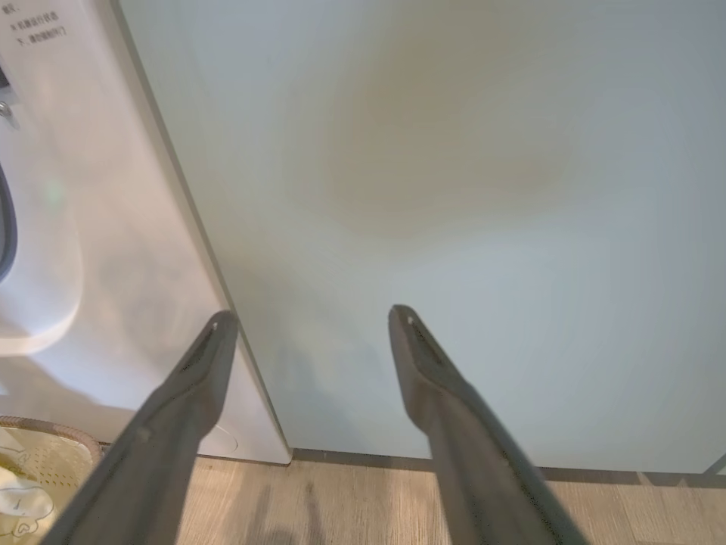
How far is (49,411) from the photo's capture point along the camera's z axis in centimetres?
42.0

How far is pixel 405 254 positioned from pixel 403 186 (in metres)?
0.046

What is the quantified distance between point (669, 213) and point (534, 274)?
0.070 m

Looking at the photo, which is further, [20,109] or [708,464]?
[708,464]

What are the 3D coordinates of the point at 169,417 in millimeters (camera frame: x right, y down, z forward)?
(-38, 29, 68)

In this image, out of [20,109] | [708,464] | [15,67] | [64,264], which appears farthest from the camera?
[708,464]

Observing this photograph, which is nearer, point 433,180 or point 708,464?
point 433,180

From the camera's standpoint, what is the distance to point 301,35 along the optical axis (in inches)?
6.09

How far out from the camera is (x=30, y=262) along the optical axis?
0.276 meters

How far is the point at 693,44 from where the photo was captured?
6.07 inches

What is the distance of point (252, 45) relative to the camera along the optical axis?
157mm

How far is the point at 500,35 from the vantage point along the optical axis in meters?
0.154

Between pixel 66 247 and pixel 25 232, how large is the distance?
3.9cm

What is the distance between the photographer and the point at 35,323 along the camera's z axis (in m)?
0.326

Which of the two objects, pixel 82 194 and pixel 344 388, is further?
pixel 344 388

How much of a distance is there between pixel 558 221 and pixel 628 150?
4.4cm

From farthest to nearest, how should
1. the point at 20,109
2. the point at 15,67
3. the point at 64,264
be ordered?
the point at 64,264 → the point at 20,109 → the point at 15,67

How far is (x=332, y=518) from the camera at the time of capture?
1.417 feet

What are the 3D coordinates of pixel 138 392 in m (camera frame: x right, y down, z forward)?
(-0.238, 0.129, 0.364)

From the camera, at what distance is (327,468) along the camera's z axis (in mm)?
475

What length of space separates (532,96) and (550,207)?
0.060 meters

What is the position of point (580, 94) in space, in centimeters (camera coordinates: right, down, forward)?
(9.3, -7.7, 16.8)

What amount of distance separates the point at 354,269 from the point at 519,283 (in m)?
0.101
